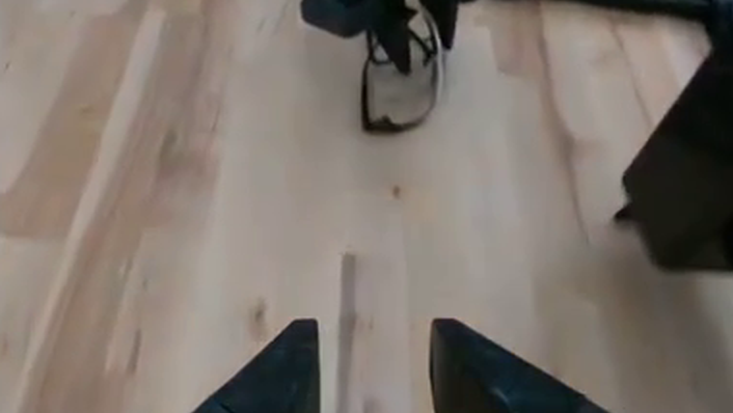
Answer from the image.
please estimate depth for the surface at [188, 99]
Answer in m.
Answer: 0.478 meters
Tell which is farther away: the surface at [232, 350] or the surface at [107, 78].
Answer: the surface at [107, 78]
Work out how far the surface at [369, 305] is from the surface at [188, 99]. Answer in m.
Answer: 0.217 meters
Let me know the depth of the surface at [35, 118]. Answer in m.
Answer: 0.440 meters
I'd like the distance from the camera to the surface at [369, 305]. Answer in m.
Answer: 0.398 meters
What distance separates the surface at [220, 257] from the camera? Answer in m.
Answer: 0.399 meters
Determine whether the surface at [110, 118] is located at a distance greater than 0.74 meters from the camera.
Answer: no
